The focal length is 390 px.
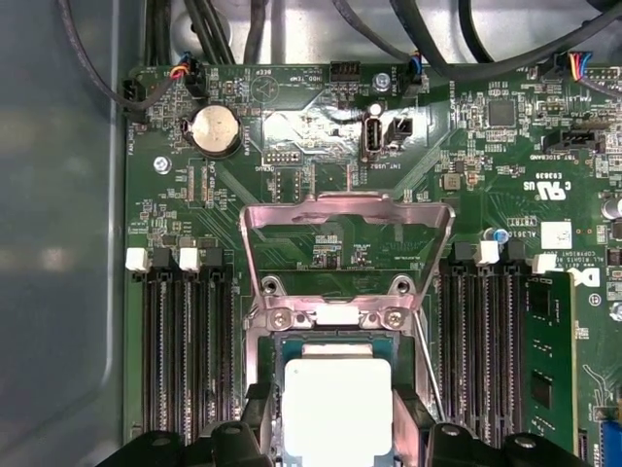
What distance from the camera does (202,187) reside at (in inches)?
6.49

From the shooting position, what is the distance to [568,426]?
0.131m

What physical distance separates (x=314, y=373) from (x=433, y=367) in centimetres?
5.1

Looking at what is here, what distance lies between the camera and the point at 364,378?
14.7cm

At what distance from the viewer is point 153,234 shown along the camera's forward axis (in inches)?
6.46

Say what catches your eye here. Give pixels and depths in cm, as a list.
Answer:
- cpu (337, 409): 14.6 cm
- motherboard (293, 176): 16.5 cm
- coin battery (217, 129): 16.0 cm

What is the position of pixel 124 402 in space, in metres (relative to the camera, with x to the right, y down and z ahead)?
(-0.077, 0.069, 0.160)

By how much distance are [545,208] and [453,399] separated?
0.295 ft

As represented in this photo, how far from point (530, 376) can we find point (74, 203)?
18.3 centimetres

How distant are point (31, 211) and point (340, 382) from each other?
0.389 feet

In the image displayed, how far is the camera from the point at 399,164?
165 mm

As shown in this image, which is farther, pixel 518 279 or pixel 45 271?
pixel 518 279

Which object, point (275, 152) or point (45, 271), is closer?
point (45, 271)

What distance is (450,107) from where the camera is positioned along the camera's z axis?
0.544 ft

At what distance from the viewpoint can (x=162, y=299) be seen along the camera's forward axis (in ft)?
0.524

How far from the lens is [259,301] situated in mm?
159

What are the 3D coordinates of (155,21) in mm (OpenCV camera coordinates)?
(-73, -102, 181)
